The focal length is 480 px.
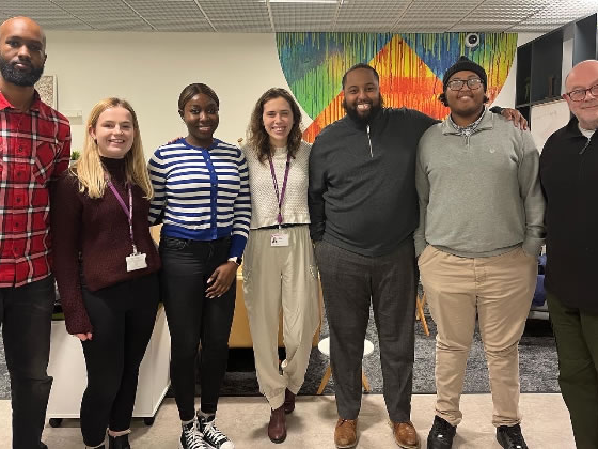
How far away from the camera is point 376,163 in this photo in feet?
7.14

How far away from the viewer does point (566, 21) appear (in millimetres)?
5298

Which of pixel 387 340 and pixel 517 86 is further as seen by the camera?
pixel 517 86

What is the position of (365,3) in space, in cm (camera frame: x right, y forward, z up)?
(66, 468, 218)

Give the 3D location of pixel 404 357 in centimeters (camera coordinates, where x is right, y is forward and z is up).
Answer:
(50, 226, -63)

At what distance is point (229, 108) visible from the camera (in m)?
5.84

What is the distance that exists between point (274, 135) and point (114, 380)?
1.28 m

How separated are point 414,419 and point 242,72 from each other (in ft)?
14.9

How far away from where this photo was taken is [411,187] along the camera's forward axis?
219cm

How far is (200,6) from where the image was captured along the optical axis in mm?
4733

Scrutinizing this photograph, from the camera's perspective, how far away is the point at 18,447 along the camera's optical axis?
1910 millimetres

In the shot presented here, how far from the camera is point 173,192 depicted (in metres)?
2.02

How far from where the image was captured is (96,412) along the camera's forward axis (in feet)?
6.35

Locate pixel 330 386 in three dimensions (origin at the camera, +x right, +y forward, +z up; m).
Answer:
(0.20, 2.97, -1.01)

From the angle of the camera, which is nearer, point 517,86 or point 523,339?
point 523,339

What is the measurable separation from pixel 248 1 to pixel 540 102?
11.0 feet

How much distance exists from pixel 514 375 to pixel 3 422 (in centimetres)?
261

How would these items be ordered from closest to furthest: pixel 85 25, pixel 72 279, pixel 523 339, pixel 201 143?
pixel 72 279 → pixel 201 143 → pixel 523 339 → pixel 85 25

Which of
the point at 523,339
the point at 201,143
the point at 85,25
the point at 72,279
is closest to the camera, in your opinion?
the point at 72,279

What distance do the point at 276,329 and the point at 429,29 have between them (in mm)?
4574

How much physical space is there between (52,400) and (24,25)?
1.79 meters

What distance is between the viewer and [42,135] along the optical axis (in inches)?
69.1
